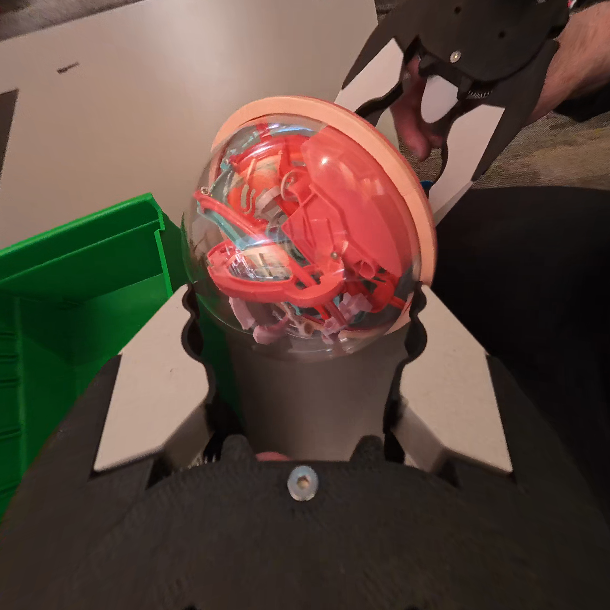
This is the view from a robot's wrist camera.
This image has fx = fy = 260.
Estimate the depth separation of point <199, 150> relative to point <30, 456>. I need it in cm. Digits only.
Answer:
10.0
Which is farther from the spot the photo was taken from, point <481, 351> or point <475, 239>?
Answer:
point <475, 239>
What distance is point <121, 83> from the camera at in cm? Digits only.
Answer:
38.2
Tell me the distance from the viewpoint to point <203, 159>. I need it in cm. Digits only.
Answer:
33.2
